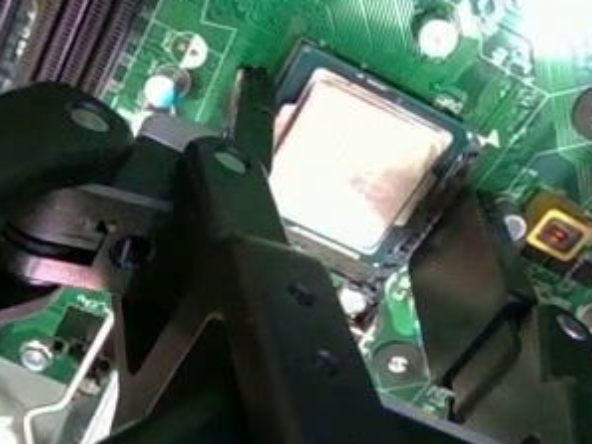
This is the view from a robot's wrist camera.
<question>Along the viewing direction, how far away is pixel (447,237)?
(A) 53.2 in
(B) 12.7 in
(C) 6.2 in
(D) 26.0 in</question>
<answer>(C) 6.2 in</answer>
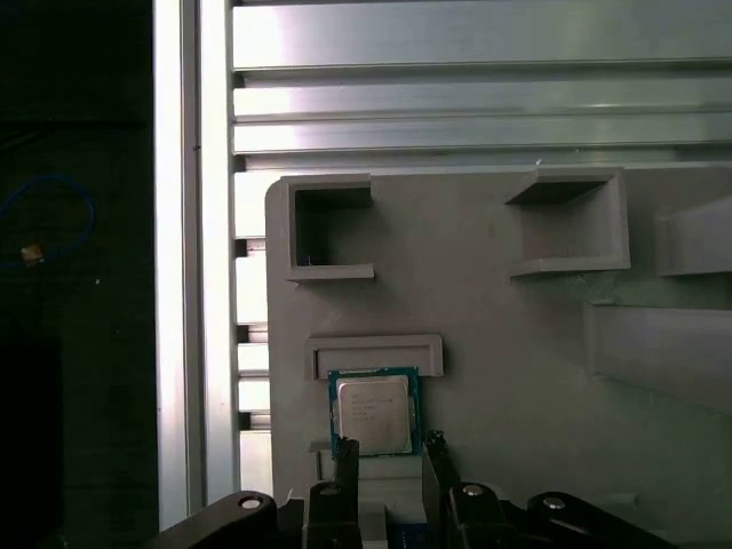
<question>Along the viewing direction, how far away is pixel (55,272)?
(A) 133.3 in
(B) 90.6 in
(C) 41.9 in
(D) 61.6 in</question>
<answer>(C) 41.9 in</answer>
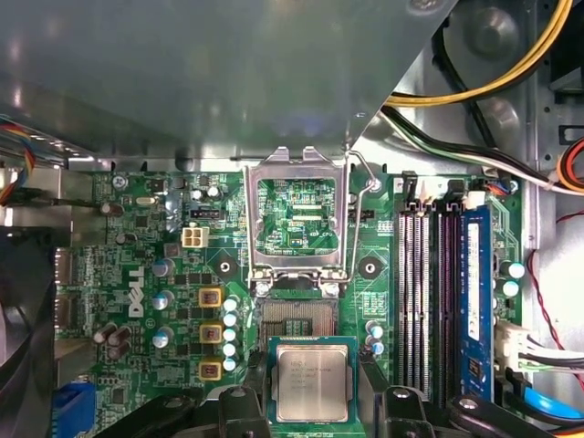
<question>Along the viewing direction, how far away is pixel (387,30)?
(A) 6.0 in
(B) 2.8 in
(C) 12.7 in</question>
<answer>(B) 2.8 in</answer>
